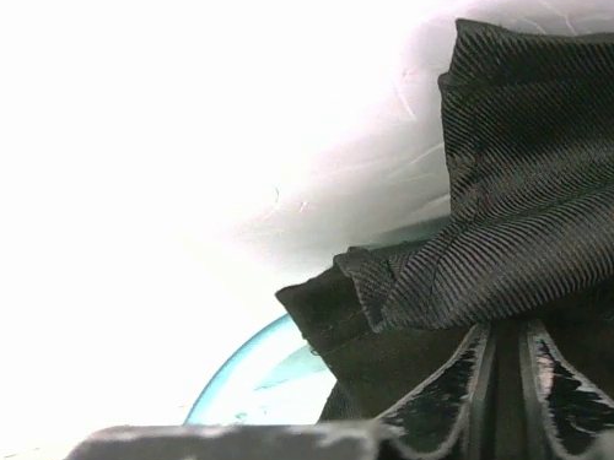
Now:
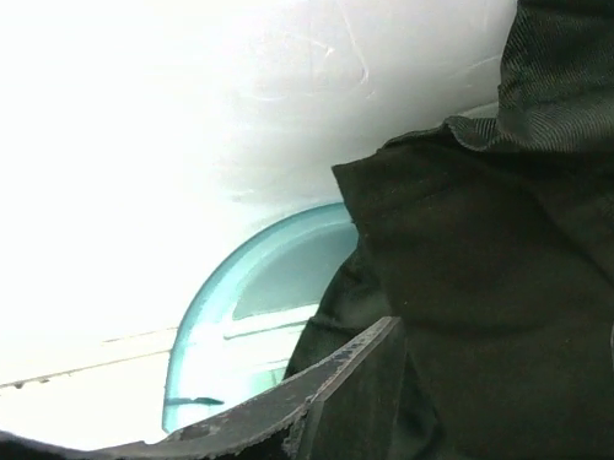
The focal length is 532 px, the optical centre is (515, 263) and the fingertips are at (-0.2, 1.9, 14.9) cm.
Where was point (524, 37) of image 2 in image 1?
[466, 123]
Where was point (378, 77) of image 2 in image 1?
[301, 190]
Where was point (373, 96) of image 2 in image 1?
[308, 206]
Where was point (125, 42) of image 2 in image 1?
out of view
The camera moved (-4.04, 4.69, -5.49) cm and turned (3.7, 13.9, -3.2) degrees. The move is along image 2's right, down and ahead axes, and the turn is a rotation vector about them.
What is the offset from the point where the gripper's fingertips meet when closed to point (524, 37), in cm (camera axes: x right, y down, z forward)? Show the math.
Same point in image 1: (466, 123)
Lens distortion: small
Without the rotation = (466, 123) rotated by (-3.7, -13.9, 3.2) degrees = (339, 147)
Shift in x = 339 - 524 = -185 px
Pixels from centre = 339 - 515 = -176 px
Depth = (focal length * move right - pixels from centre * move ahead) / shift = (532 * (-4.04) - (-176) * (-5.49)) / (-185) = (-2149.28 - 966.24) / (-185) = -3115.52 / (-185) = 16.8 cm
Right of the camera = (x - centre x) * depth / focal length = (524 - 515) * 16.8 / 532 = 0.3 cm
Down from the camera = (y - centre y) * depth / focal length = (37 - 263) * 16.8 / 532 = -7.1 cm
From the fingertips = (right, down, depth) - fingertips = (0.3, -7.1, 16.8) - (-0.2, 1.9, 14.9) = (0.5, -9.0, 1.9) cm
Would the fingertips close on that exact spot? no
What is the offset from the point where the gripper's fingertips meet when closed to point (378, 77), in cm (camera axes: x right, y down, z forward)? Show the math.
Same point in image 1: (301, 190)
Lens distortion: small
Without the rotation = (301, 190) rotated by (-3.7, -13.9, 3.2) degrees = (138, 200)
Shift in x = 138 - 378 = -240 px
Pixels from centre = 138 - 515 = -377 px
Depth = (focal length * move right - pixels from centre * move ahead) / shift = (532 * (-4.04) - (-377) * (-5.49)) / (-240) = (-2149.28 - 2069.73) / (-240) = -4219.01 / (-240) = 17.6 cm
Right of the camera = (x - centre x) * depth / focal length = (378 - 515) * 17.6 / 532 = -4.5 cm
Down from the camera = (y - centre y) * depth / focal length = (77 - 263) * 17.6 / 532 = -6.2 cm
From the fingertips = (right, down, depth) - fingertips = (-4.5, -6.2, 17.6) - (-0.2, 1.9, 14.9) = (-4.3, -8.1, 2.7) cm
Would the fingertips close on that exact spot? no
